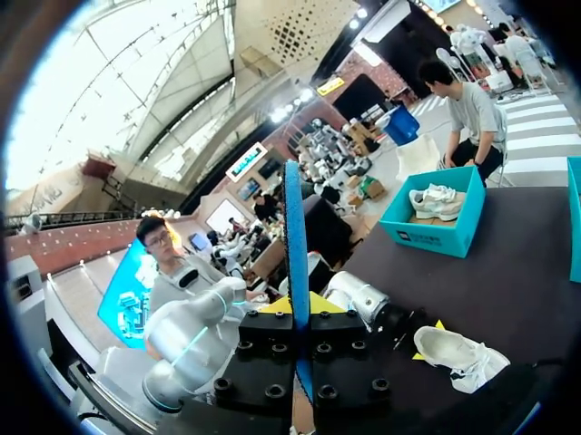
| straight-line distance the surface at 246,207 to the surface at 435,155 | 6.99 m |
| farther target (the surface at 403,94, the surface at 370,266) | the surface at 403,94 |
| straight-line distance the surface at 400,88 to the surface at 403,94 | 0.37 m |
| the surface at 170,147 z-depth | 4.94 m |
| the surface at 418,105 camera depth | 4.79 m |
